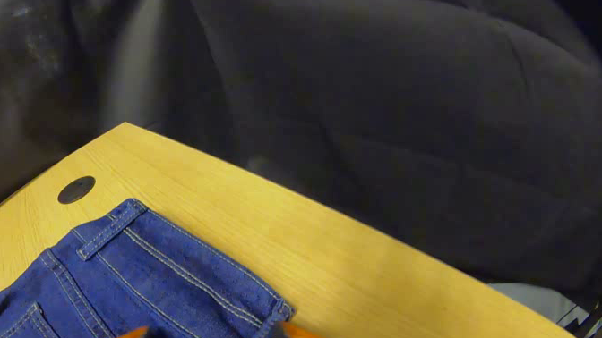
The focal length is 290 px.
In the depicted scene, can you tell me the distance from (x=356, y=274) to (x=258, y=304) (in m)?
0.072

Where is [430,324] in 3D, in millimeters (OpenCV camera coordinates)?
(95, 106, 150)

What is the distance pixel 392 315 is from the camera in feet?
0.517

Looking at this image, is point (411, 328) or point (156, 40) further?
point (156, 40)

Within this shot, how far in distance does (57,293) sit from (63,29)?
1.655ft

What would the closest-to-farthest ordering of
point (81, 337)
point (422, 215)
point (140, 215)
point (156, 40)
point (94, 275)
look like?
point (81, 337) < point (94, 275) < point (140, 215) < point (156, 40) < point (422, 215)

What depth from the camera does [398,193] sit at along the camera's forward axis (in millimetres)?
665

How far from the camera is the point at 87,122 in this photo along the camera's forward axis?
0.433 m

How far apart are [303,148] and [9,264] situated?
2.187 feet

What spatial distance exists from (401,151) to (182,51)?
1.845 ft

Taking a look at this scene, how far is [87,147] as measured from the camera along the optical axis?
408 millimetres

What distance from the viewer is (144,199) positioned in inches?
10.38

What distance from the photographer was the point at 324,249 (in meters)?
0.207

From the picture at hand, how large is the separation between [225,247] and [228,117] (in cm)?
62.7

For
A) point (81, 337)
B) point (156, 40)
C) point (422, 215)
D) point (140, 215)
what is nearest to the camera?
point (81, 337)

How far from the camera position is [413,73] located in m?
0.518

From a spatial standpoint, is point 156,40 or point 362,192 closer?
point 156,40

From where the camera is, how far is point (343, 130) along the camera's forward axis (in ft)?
2.146

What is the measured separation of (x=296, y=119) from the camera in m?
0.689

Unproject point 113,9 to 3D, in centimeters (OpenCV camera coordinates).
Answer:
(-32.9, -39.1, 40.4)

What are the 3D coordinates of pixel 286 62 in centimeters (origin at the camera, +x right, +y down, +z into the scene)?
(-1.7, -26.9, 60.1)

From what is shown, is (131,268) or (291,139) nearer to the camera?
(131,268)

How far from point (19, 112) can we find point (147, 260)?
41.5cm
